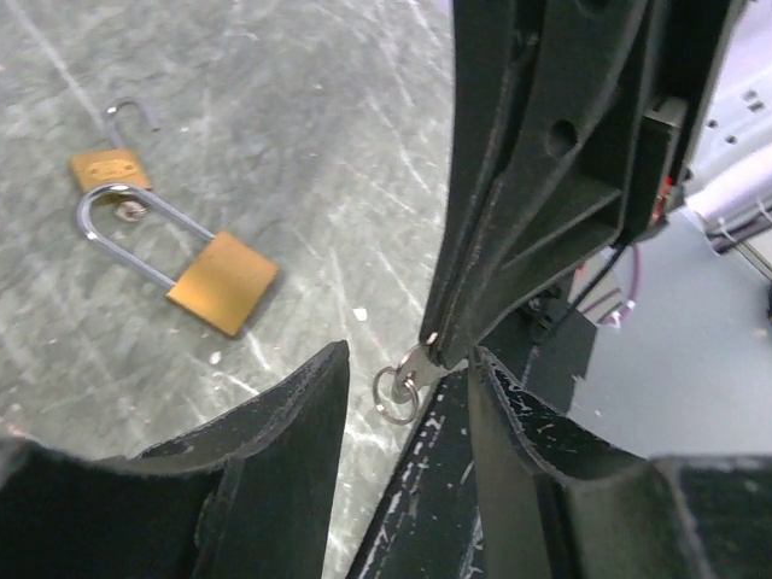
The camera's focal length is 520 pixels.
### If the smaller brass padlock seen at (109, 165) is the target, which direction of camera turn would correct the aim, left or right?
Left

### Should a person facing the camera turn left to look at the larger brass padlock seen at (220, 280)?
No

### Imagine arms parked at each side of the frame. Which arm, left or right, would need to stretch less to reach the larger brass padlock seen at (220, 280)?
Left

### After a quarter turn clockwise of the image, which of the smaller brass padlock seen at (109, 165) or the larger brass padlock seen at (220, 280) lies closer to the right edge?
The smaller brass padlock

